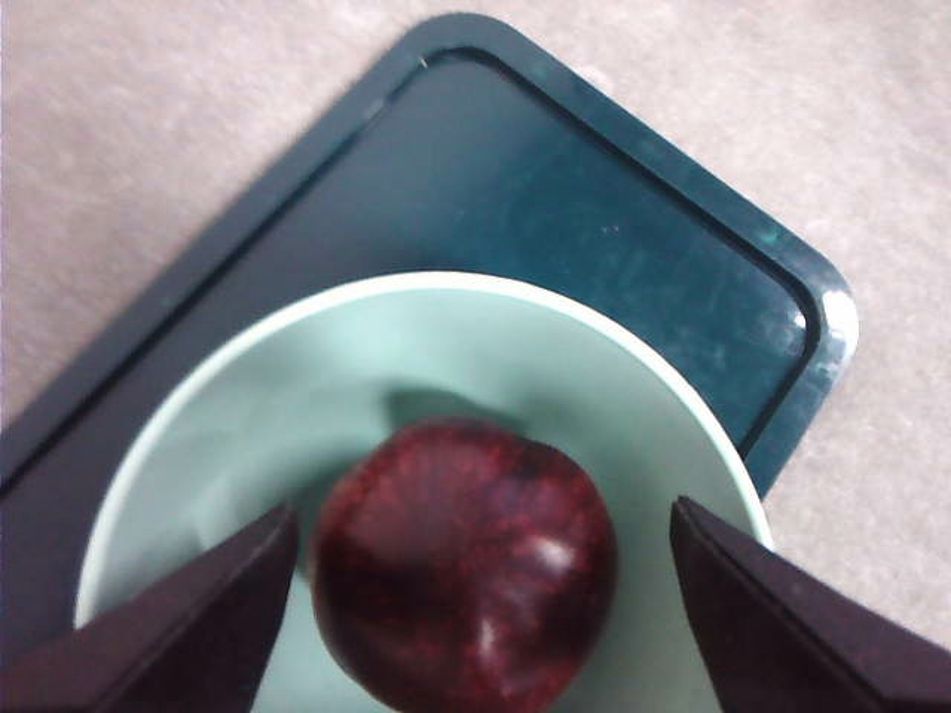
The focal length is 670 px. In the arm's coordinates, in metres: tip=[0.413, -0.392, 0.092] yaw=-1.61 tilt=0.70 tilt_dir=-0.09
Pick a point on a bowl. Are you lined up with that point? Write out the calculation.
Bowl: at (305, 392)
Going straight down, the gripper lands at: (491, 519)
Offset right in the picture ≈ -0.041 m
Offset up in the picture ≈ 0.030 m
Picture right, in the arm's axes = (cos(yaw), sin(yaw)) = (cos(-1.61), sin(-1.61)) = (-0.039, -0.999)
Picture up, in the arm's axes = (-sin(yaw), cos(yaw)) = (0.999, -0.039)
Move = offset right × picture right + offset up × picture up = -0.041 × (-0.039, -0.999) + 0.030 × (0.999, -0.039) = (0.032, 0.040) m
Target = tip + move = (0.413, -0.392) + (0.032, 0.040) = (0.445, -0.352) m
Distance to move = √(0.032² + 0.040²) = 0.051 m
Lined up (within 0.02 m)? 0.051 ≥ 0.02, so no
